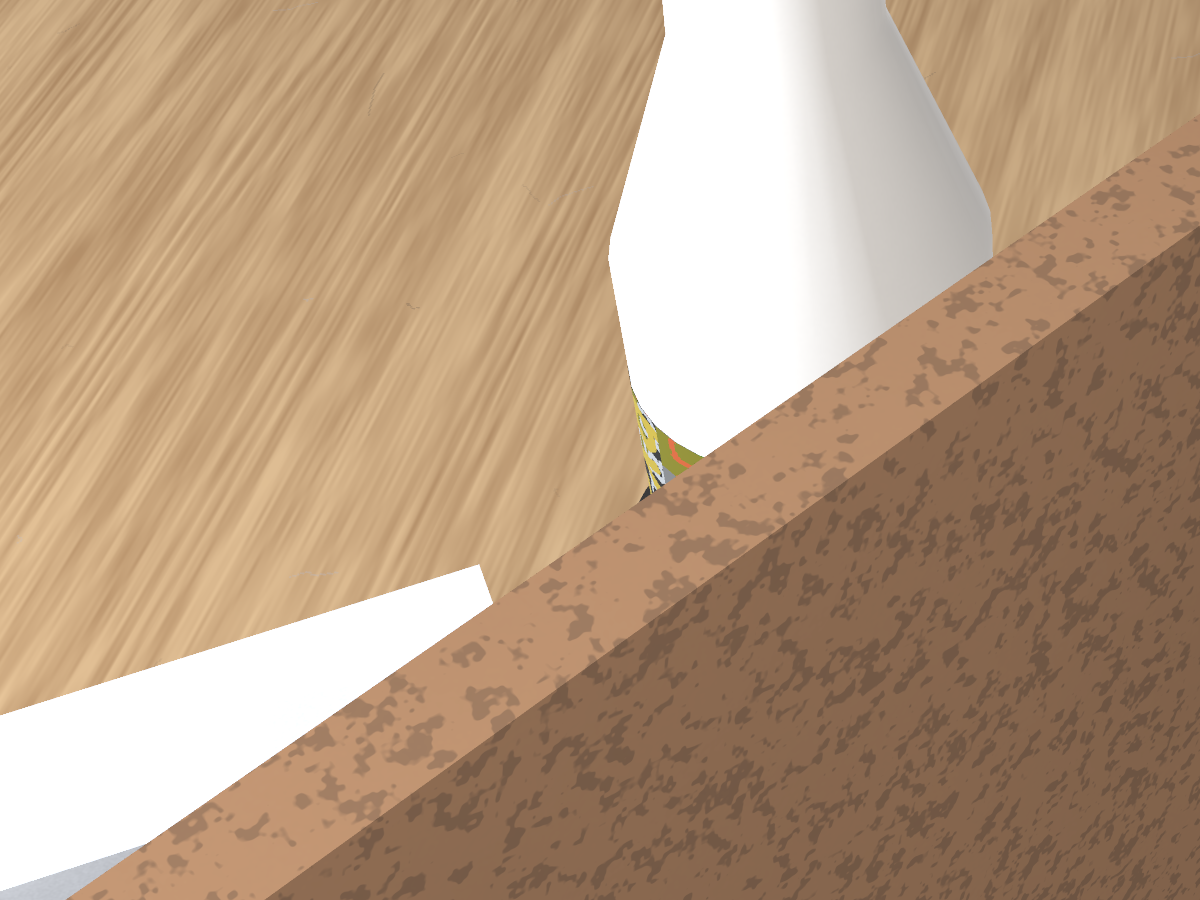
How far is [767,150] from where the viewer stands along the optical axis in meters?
0.314

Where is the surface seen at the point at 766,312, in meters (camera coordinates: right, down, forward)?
(0.024, -0.020, 0.325)

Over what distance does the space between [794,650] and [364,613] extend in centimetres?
25.6

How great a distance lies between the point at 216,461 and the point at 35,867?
143 mm

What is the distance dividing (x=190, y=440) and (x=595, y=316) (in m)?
0.104

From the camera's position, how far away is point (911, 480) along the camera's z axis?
202 millimetres

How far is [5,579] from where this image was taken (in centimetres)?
51.8

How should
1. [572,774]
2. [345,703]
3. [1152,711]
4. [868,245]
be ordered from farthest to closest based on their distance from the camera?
[345,703] → [868,245] → [1152,711] → [572,774]

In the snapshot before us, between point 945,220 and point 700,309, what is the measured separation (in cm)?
3.8

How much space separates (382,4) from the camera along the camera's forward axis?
67.2 centimetres

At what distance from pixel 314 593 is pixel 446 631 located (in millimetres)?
66

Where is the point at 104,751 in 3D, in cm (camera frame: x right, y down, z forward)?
(-9.7, 5.9, 43.4)

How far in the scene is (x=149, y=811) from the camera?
0.422 metres

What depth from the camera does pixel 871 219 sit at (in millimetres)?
320

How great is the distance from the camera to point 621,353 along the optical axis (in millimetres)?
544

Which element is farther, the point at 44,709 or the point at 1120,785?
the point at 44,709

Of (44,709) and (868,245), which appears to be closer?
(868,245)

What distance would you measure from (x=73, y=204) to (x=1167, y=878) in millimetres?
418

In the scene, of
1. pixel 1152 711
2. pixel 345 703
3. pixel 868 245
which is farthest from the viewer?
pixel 345 703

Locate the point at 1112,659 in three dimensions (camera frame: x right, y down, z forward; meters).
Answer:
(0.057, 0.023, 0.246)

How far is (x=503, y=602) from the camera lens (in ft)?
0.625

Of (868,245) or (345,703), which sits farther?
(345,703)

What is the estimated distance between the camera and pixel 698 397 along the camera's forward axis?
1.116ft
